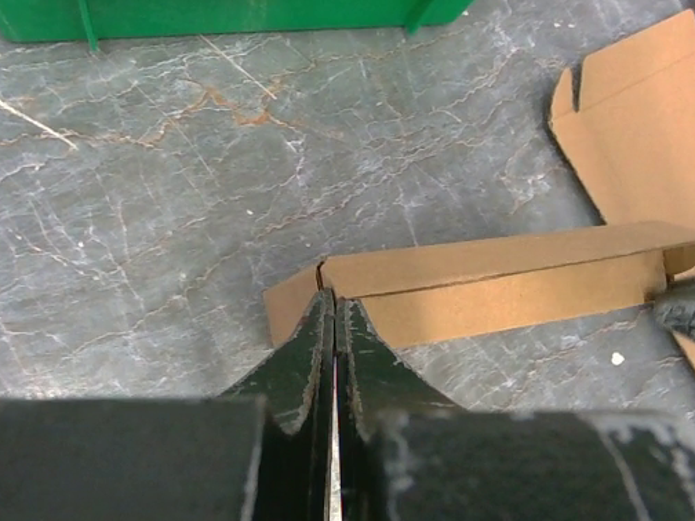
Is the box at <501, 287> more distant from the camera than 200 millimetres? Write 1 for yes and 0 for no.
0
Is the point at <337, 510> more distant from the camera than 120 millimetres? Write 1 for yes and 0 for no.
0
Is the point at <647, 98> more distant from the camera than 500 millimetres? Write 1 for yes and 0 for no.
0
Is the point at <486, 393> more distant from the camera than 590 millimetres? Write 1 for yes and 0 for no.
0
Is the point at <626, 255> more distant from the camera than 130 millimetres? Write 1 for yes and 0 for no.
1
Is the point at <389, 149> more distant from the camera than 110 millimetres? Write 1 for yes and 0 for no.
1
